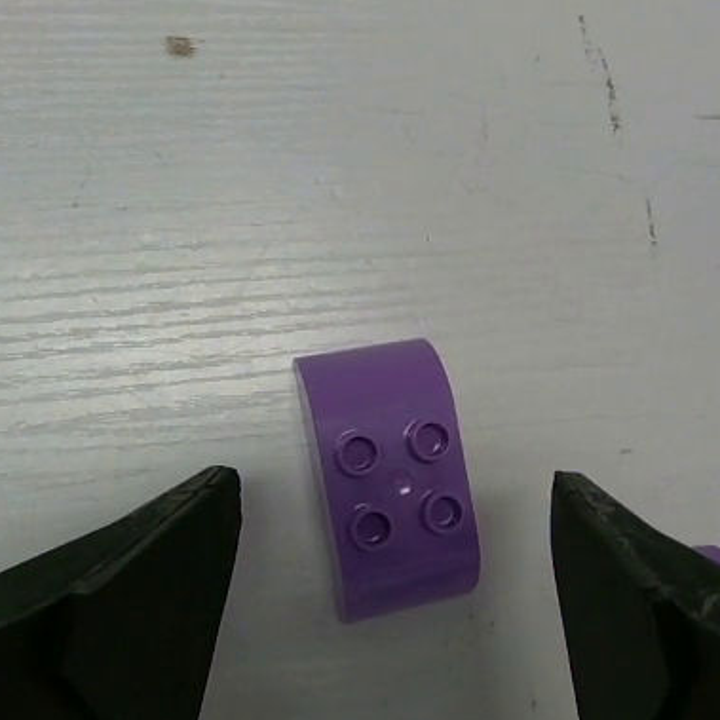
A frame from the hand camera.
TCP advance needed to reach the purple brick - 11 millimeters.
